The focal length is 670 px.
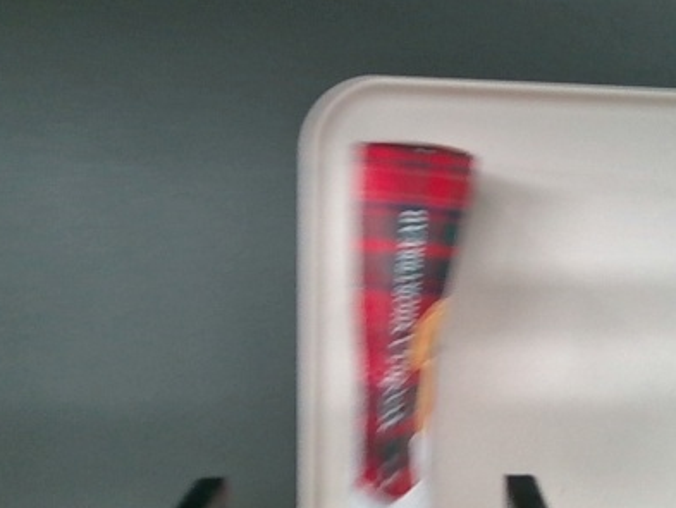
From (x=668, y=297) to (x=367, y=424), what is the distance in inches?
7.38

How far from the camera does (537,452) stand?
0.329 meters

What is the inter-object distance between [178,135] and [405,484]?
0.195m

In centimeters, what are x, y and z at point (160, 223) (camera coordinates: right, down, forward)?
(-8.4, -1.4, 33.1)

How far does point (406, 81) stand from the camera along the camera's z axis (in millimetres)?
321

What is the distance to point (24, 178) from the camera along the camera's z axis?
33.1 cm

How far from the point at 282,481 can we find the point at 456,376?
102 mm

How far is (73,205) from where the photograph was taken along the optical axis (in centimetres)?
33.2

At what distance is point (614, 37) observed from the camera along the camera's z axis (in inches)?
12.59

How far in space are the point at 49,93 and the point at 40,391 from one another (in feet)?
0.465

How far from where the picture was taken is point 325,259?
1.082 ft

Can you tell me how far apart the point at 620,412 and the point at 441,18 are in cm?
21.7

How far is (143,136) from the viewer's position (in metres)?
0.329

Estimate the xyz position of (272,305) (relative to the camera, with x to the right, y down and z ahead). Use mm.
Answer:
(-31, 26, 331)

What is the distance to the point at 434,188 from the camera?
223mm

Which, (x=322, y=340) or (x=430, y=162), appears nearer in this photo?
(x=430, y=162)

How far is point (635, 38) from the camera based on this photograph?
1.048 feet

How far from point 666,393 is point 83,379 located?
0.963ft

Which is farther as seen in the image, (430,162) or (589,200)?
(589,200)

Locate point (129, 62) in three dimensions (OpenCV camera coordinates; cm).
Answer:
(-9.6, -8.9, 32.7)

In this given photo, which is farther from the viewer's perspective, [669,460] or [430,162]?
[669,460]
